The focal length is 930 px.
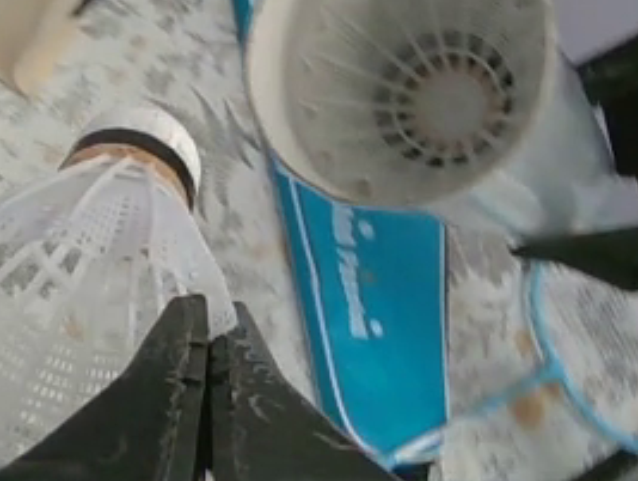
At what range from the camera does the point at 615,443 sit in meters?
0.806

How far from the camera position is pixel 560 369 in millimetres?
800

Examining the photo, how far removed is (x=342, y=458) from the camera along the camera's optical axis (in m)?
0.085

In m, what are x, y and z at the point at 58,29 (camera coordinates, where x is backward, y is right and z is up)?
(-0.620, -0.179, 0.144)

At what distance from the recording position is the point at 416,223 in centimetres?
74.3

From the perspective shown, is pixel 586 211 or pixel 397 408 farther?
pixel 397 408

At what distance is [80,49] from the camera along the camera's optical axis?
0.651 meters

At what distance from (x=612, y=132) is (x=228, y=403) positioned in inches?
15.96

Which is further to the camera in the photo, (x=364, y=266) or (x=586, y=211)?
(x=364, y=266)

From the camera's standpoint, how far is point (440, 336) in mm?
714

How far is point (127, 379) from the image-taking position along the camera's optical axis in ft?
0.338

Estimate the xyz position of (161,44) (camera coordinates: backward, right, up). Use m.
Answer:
(-0.697, -0.120, 0.149)

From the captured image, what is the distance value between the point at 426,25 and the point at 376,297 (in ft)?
1.604

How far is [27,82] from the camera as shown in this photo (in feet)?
1.991

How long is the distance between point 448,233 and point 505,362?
0.372 feet

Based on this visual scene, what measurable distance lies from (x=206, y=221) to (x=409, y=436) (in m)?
0.204

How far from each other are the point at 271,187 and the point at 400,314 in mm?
133

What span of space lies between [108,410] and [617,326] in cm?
83.2

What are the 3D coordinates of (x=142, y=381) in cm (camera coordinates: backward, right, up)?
(-10.3, -2.0, -1.6)

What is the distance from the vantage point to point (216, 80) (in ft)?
2.345
